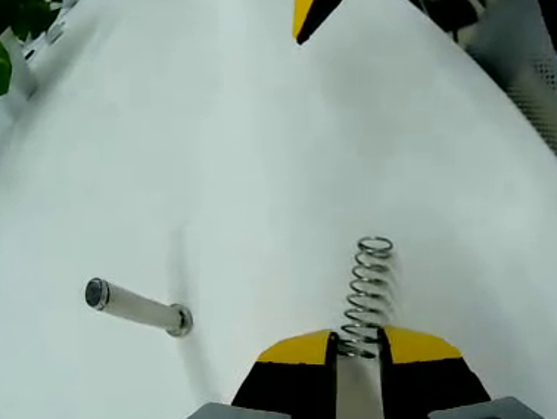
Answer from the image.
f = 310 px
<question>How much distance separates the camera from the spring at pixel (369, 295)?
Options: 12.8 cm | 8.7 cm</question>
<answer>12.8 cm</answer>
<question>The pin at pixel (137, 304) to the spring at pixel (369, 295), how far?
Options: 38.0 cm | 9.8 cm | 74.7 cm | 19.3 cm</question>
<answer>9.8 cm</answer>
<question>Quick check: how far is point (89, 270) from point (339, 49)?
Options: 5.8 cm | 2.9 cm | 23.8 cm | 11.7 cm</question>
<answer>23.8 cm</answer>
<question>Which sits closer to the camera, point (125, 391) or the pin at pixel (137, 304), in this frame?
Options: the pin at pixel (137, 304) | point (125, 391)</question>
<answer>the pin at pixel (137, 304)</answer>
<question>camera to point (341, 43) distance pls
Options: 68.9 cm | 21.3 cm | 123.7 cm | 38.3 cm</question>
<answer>21.3 cm</answer>
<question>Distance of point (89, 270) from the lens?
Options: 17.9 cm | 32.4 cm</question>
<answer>17.9 cm</answer>
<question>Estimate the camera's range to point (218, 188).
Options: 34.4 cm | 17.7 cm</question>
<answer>17.7 cm</answer>
